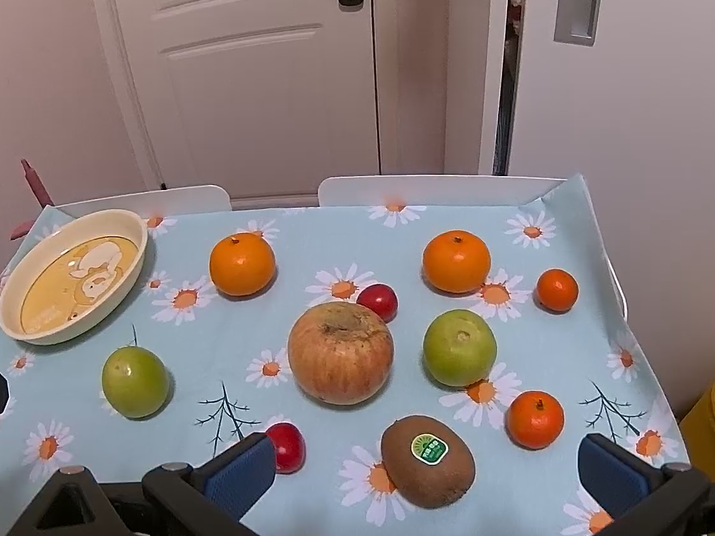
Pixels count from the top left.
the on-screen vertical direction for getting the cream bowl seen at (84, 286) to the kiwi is down
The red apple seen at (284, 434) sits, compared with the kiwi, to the left in the photo.
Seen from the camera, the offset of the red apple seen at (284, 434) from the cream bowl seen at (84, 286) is 10.8 inches right, 4.4 inches down and 4.7 inches back.
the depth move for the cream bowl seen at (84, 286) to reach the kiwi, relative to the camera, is closer
